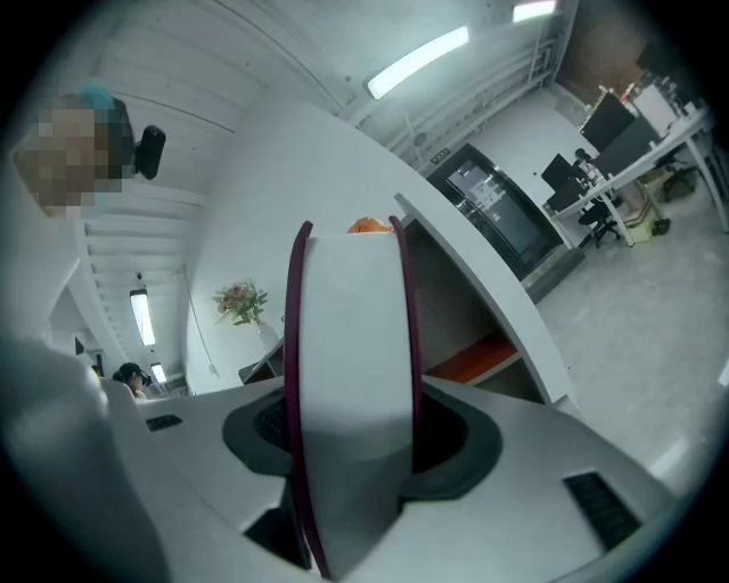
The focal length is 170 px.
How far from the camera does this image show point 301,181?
553 millimetres

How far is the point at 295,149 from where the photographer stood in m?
0.564

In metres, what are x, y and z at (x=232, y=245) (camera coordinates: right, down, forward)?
(-0.736, -0.245, 0.810)

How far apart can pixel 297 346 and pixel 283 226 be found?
659mm

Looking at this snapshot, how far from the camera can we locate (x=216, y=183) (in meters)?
0.980

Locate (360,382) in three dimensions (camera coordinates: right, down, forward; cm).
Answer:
(-0.2, 4.2, 7.2)

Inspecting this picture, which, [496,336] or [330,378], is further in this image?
[496,336]

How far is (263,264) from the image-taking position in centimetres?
67.2

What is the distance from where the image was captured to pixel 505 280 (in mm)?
311

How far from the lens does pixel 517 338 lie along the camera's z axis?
7.98 inches

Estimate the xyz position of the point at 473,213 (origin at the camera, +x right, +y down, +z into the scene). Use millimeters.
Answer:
(1850, -1293, 2517)

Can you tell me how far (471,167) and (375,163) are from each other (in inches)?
128.78

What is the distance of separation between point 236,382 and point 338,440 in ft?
4.637

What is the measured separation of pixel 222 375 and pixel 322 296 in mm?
1725

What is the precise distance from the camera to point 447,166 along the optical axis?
259.2 centimetres

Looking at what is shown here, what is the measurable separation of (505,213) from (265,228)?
10.941ft

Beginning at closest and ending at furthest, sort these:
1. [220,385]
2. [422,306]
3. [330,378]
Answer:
[330,378] → [422,306] → [220,385]

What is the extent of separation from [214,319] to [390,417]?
58.94 inches

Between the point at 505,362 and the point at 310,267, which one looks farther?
the point at 505,362

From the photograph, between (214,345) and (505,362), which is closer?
(505,362)

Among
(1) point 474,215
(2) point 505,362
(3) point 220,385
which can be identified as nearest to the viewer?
(2) point 505,362

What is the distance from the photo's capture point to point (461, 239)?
1.140 ft

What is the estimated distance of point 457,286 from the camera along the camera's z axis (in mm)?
360
